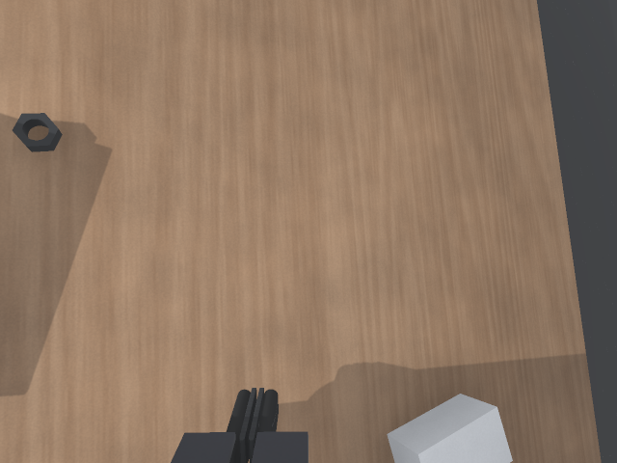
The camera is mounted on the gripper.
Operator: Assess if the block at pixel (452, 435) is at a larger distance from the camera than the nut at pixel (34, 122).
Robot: Yep
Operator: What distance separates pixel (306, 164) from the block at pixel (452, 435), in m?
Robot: 0.145
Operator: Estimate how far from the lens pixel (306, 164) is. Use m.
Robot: 0.190
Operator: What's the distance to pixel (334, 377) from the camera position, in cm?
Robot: 18.1
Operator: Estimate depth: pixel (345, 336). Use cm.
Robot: 18.6
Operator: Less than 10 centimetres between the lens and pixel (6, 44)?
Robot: Nope
